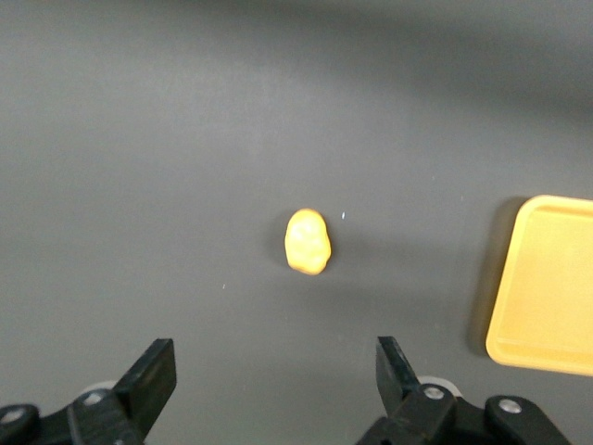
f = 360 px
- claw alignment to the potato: right by 0.9 inches, then up by 0.5 inches
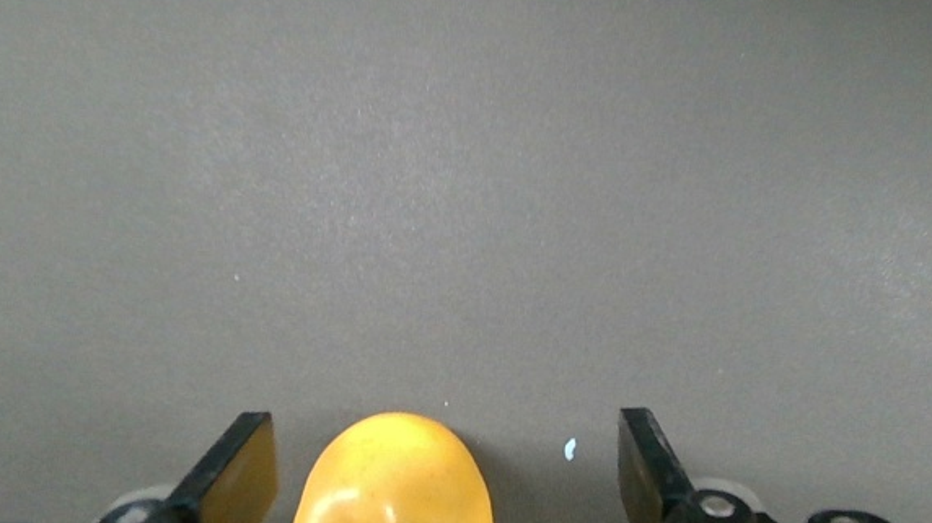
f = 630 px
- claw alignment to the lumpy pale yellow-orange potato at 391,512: left by 0.6 inches, then down by 0.6 inches
